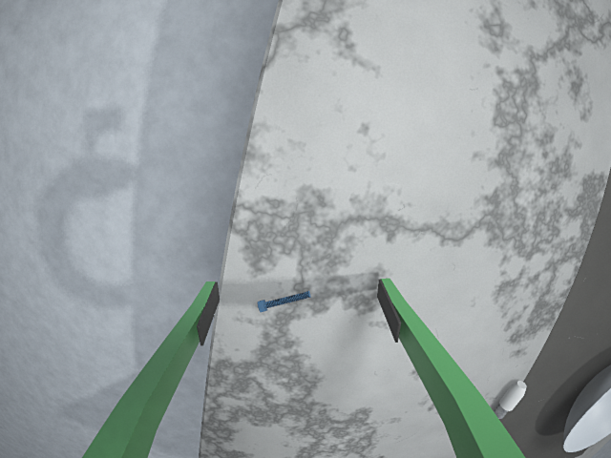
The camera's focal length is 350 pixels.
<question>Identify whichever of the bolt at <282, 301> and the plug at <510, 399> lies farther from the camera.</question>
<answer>plug</answer>
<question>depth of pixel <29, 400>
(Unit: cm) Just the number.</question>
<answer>126.1</answer>
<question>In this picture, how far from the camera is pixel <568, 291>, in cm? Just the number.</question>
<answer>19.3</answer>
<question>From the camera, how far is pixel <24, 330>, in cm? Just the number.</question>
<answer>105.7</answer>
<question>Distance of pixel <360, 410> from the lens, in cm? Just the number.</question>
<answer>23.0</answer>
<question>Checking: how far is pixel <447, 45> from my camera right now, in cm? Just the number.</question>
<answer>13.7</answer>
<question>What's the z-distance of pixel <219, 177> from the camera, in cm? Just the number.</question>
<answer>83.8</answer>
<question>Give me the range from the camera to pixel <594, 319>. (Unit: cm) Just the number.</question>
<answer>20.6</answer>
